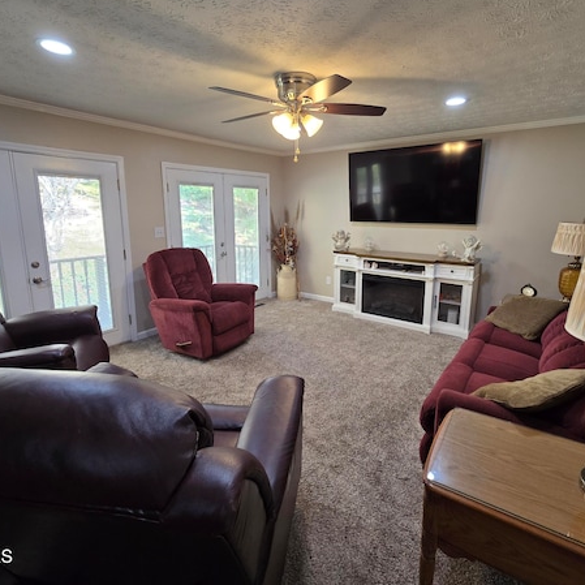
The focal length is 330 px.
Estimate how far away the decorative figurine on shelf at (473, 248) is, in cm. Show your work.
Edges: (471, 235), (471, 262)
Physical span ≈ 31.8 cm
Apparent span = 262 - 235 = 27 px
Depth = focal length * physical span / apparent span = 330 * 31.8 / 27 = 388.7 cm
